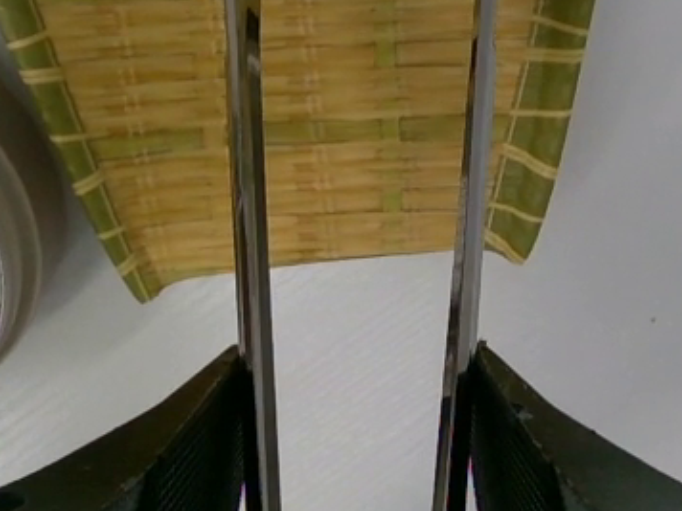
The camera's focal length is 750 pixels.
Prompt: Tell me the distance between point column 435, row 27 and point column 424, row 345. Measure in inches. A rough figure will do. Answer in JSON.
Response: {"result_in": 5}

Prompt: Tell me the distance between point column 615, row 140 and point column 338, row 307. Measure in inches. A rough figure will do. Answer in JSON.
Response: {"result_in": 4}

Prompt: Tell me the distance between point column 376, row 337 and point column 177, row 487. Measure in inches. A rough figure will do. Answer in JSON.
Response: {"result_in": 8}

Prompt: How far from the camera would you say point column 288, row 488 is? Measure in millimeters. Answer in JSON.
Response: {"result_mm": 311}

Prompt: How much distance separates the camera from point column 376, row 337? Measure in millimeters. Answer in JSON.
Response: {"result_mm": 282}

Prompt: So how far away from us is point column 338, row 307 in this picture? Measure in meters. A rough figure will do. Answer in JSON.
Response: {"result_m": 0.28}

